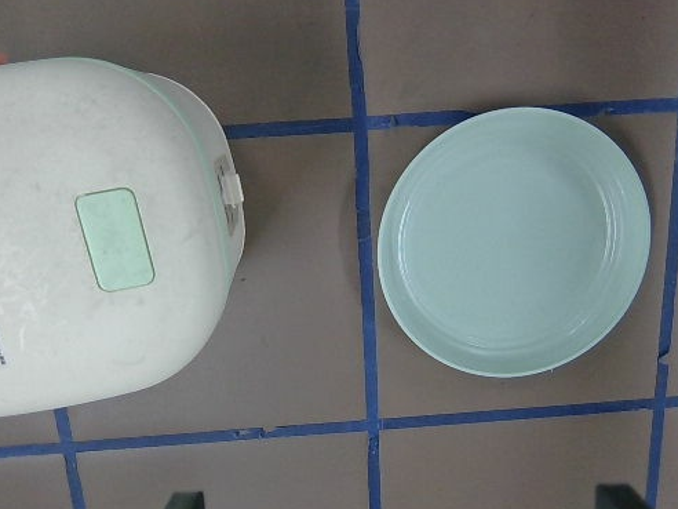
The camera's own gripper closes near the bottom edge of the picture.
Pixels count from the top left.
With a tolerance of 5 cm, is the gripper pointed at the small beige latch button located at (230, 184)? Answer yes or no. No
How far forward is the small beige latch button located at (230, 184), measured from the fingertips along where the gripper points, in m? 0.218 m
